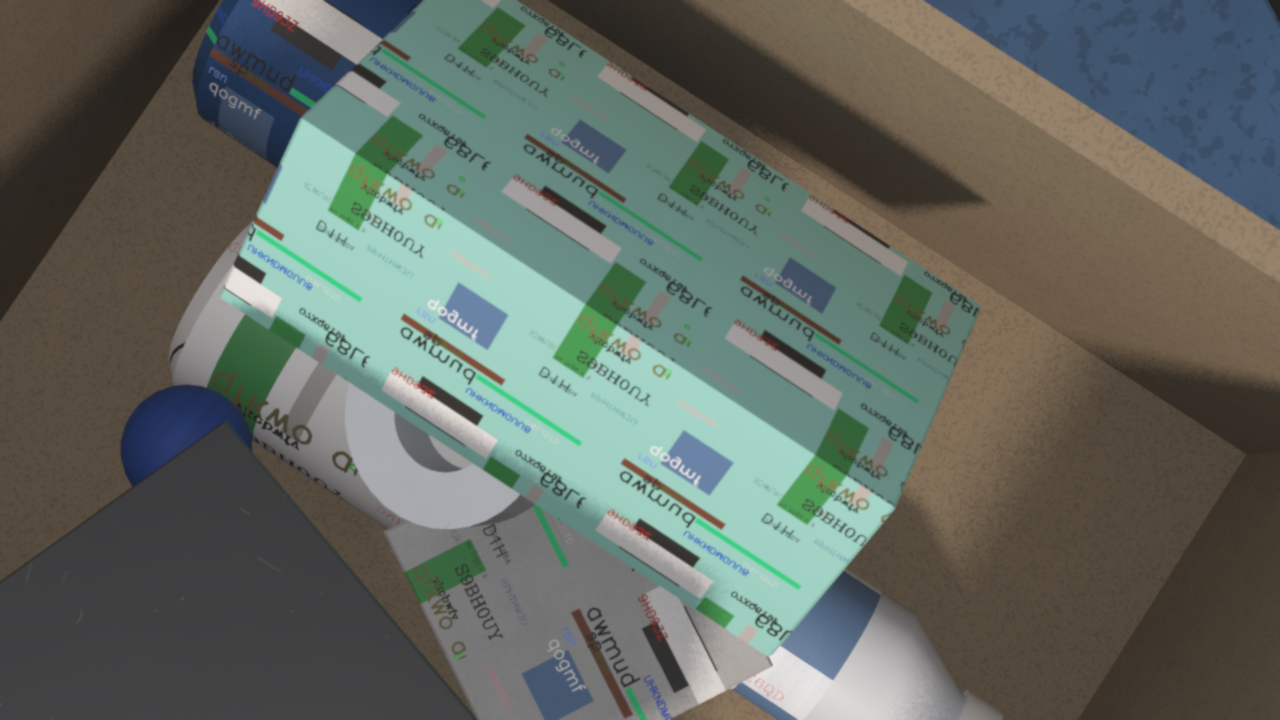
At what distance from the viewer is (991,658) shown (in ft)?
2.383

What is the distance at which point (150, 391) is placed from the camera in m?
0.732

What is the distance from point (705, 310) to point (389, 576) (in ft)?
0.770

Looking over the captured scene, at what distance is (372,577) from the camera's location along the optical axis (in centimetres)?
72.7

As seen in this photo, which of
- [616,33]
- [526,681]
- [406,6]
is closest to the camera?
[526,681]

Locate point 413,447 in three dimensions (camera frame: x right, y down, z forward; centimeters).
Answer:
(-6.5, 2.5, 61.4)

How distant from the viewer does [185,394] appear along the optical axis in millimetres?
654

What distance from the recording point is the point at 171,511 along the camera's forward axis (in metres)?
0.509

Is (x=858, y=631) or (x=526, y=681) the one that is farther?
(x=858, y=631)

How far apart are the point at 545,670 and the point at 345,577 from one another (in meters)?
0.134

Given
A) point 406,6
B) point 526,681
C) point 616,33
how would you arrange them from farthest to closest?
point 616,33
point 406,6
point 526,681

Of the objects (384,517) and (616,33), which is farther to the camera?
(616,33)

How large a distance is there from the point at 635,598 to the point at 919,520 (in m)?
0.141

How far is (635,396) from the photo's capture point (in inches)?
20.65

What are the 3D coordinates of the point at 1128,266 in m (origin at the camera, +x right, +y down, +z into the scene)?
(0.134, -0.026, 0.592)

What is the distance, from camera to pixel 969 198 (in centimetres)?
63.3

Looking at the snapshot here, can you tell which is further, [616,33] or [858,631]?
[616,33]

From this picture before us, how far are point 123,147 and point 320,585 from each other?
0.286 m

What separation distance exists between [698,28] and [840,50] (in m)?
0.086

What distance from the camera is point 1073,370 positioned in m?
0.733

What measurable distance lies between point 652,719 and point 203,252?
0.772 ft

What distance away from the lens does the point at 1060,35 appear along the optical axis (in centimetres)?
74.5

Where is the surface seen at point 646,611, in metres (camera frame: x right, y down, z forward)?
(0.002, 0.073, 0.627)
